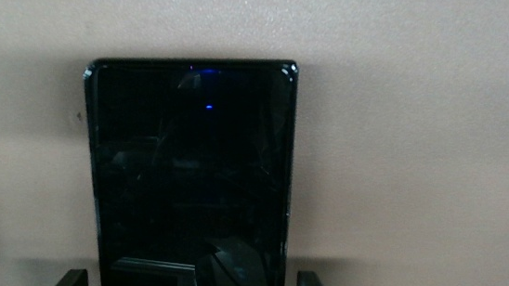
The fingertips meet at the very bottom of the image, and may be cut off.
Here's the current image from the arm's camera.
For the arm to point straight at the long black slab phone, its up/down shift in the gripper's own frame is 4.3cm up.
The estimated depth of the long black slab phone from the camera is 12.8cm.
